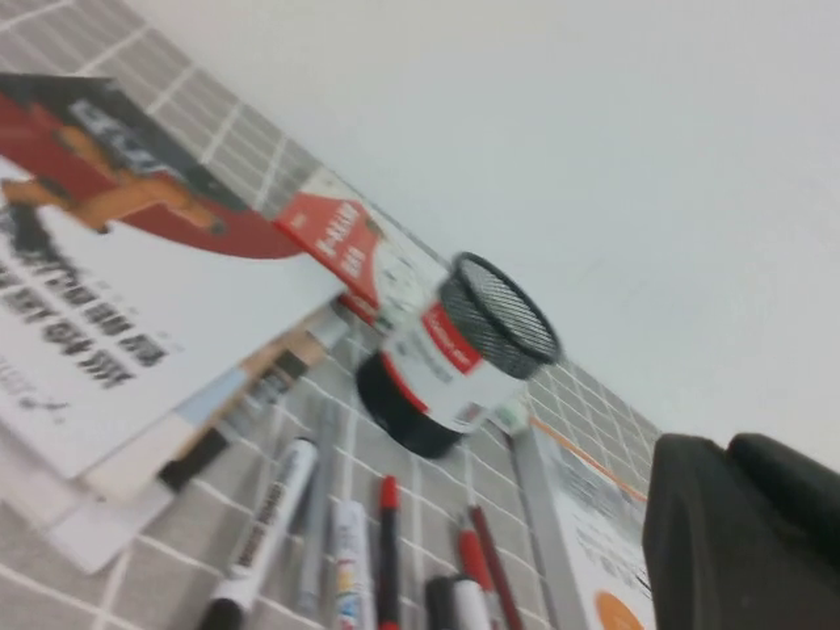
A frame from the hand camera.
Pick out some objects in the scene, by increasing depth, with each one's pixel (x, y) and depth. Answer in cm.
- white book: [89, 530], 28.3 cm
- magazine: [88, 528], 28.3 cm
- white marker: [236, 595], 29.2 cm
- white marker: [353, 575], 34.6 cm
- red and black pen: [387, 600], 35.5 cm
- white book: [131, 277], 38.5 cm
- dark red pencil: [507, 596], 43.3 cm
- gray pen: [330, 412], 44.9 cm
- black mesh pen holder: [495, 316], 45.1 cm
- white book: [587, 524], 54.3 cm
- red and white box: [387, 276], 62.8 cm

